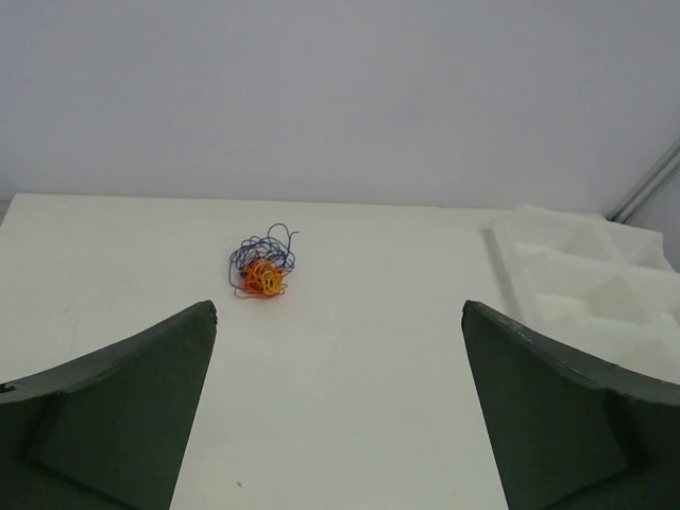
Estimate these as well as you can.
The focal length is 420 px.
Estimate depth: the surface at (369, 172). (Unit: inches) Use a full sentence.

The surface at (369, 172) lies at roughly 28 in from the camera.

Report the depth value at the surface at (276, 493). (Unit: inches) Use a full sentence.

From the lens, the surface at (276, 493) is about 16 in away.

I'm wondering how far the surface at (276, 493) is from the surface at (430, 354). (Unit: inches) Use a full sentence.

distance from the surface at (430, 354) to the surface at (276, 493) is roughly 10 in

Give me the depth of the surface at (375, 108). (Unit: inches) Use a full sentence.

The photo places the surface at (375, 108) at a depth of 24 in.

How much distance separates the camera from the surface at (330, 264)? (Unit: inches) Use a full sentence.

The distance between the lens and the surface at (330, 264) is 25 in.

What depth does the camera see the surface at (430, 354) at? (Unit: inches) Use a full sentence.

Seen from the camera, the surface at (430, 354) lies at a depth of 22 in.

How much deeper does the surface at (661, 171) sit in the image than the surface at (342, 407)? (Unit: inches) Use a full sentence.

Relative to the camera, the surface at (661, 171) is deeper than the surface at (342, 407) by 14 in.

